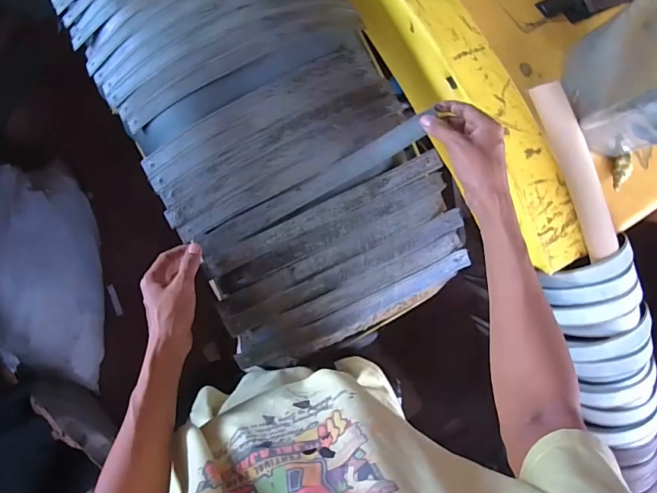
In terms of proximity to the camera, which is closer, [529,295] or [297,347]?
[529,295]

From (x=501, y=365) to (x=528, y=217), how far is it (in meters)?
0.247

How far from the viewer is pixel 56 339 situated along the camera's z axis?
3.697 ft

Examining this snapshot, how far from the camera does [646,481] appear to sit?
583 millimetres

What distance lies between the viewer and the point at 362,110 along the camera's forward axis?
1.864ft

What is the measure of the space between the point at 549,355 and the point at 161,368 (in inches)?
15.12

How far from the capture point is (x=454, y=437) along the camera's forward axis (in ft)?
4.625

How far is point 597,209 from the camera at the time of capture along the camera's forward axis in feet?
1.841

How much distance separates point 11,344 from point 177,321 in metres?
0.939

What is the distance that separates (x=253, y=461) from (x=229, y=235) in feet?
0.975

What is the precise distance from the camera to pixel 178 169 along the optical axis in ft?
1.876

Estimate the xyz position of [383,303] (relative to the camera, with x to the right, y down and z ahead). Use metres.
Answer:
(0.071, 0.072, 0.597)

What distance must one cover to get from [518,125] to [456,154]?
0.188 metres

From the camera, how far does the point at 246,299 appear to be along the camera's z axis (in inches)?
22.83

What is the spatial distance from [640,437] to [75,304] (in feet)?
4.417

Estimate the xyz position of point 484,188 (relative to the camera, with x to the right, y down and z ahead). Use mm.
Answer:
(157, -60, 452)

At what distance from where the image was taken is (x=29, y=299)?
1096mm

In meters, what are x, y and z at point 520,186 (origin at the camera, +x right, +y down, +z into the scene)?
(0.256, -0.084, 0.588)

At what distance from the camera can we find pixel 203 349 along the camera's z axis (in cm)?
128.4
